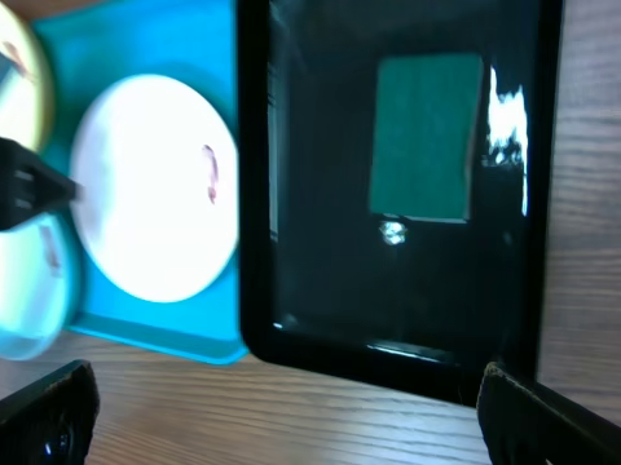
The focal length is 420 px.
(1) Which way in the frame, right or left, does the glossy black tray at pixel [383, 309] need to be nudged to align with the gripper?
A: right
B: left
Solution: B
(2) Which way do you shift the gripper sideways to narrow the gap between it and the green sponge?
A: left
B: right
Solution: B
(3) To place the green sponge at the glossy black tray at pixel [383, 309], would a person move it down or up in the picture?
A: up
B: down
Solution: B
